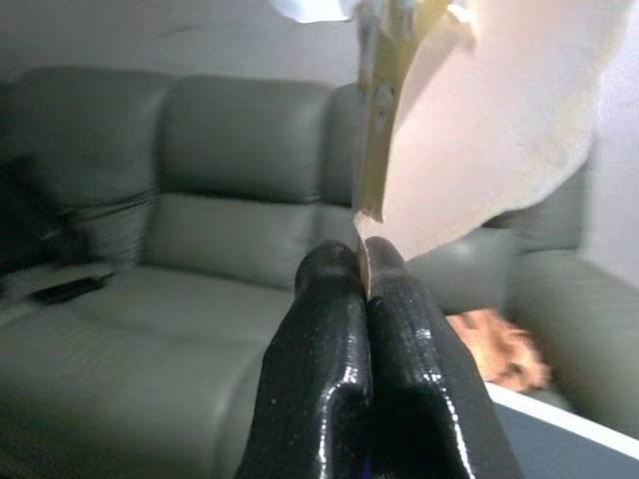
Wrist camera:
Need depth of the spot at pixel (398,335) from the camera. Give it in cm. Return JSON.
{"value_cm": 6.1}
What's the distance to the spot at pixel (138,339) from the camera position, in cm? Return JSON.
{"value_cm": 81.8}
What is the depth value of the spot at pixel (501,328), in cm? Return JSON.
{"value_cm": 83.9}
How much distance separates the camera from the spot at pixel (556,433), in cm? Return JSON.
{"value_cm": 37.3}
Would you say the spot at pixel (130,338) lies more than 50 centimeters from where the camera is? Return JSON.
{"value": true}
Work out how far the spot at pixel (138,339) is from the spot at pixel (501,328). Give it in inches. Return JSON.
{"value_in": 29.3}
